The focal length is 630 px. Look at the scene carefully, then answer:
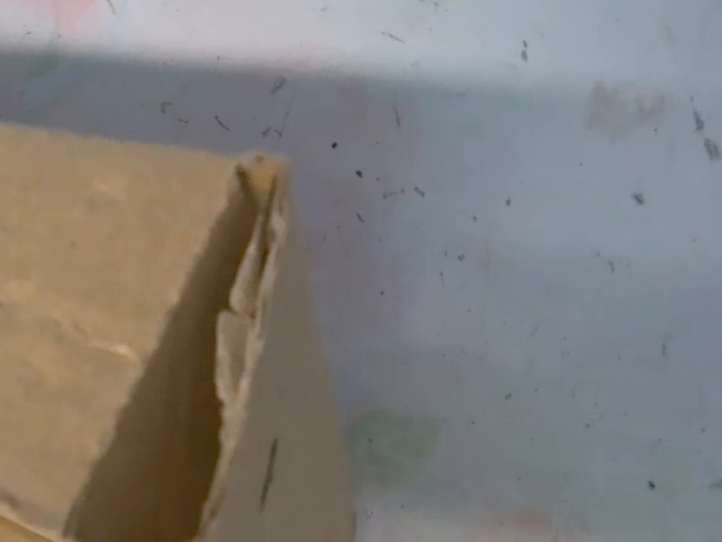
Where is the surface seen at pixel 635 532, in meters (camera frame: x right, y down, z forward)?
(0.094, 0.090, 0.252)

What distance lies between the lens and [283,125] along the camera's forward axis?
0.313 metres

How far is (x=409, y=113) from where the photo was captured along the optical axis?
1.038ft

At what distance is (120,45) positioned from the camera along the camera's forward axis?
330 mm

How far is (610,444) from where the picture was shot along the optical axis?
0.867 ft

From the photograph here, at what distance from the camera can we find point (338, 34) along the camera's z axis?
0.333m

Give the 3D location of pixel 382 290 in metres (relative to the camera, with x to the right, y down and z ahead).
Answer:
(0.006, 0.009, 0.283)

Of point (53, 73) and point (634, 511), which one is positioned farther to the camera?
point (53, 73)

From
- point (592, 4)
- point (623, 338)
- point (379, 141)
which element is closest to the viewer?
point (623, 338)

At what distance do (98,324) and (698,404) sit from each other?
24.4 cm

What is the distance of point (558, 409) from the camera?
0.268 metres

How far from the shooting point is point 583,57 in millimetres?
329

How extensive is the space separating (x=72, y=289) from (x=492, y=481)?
7.94 inches

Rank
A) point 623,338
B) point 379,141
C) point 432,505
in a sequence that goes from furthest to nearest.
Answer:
point 379,141
point 623,338
point 432,505

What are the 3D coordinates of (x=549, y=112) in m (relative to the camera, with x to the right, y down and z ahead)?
(0.072, -0.058, 0.318)

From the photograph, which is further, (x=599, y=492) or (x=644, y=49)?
(x=644, y=49)

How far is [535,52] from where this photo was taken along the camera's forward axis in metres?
0.329

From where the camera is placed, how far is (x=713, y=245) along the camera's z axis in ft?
0.974

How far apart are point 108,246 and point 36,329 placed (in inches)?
0.67

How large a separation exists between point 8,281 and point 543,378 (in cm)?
22.1

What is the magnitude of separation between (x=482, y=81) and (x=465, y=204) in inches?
2.23

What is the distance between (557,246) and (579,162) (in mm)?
37

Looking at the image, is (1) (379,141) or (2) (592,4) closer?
(1) (379,141)
